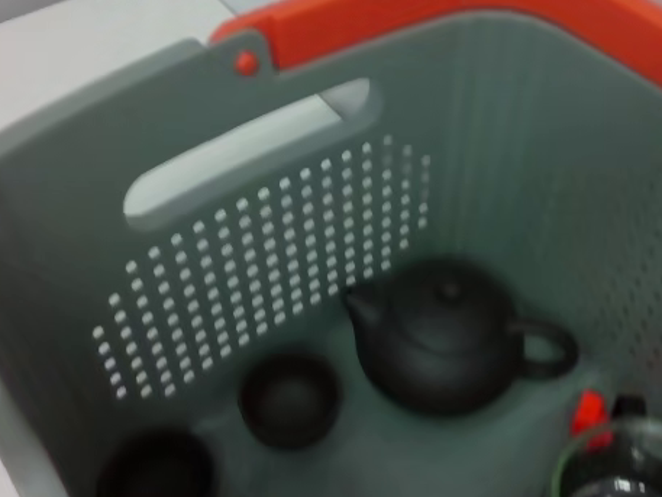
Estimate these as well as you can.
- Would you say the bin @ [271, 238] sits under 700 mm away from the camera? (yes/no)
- yes
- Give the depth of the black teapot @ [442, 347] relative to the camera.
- roughly 379 mm
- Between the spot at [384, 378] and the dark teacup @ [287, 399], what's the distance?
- roughly 47 mm
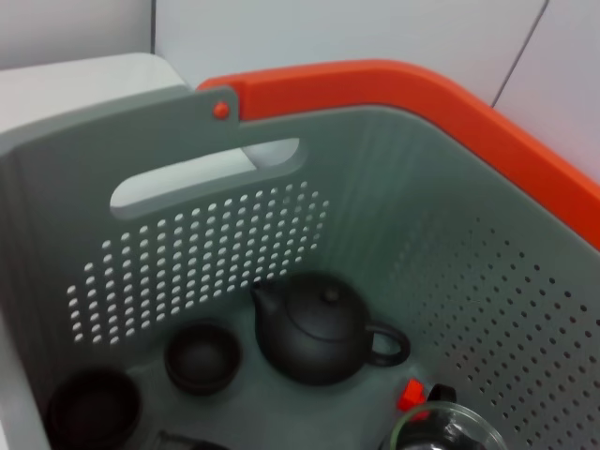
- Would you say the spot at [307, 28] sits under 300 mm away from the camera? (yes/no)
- no
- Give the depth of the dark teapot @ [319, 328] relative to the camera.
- roughly 343 mm
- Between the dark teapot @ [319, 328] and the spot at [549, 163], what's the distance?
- roughly 158 mm
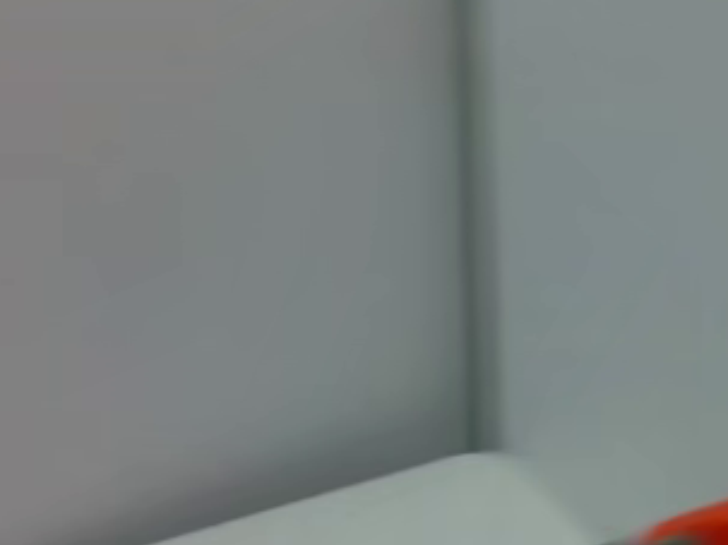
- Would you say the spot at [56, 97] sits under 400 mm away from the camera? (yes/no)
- no
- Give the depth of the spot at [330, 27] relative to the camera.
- roughly 663 mm
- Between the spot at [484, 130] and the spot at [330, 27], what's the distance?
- roughly 86 mm
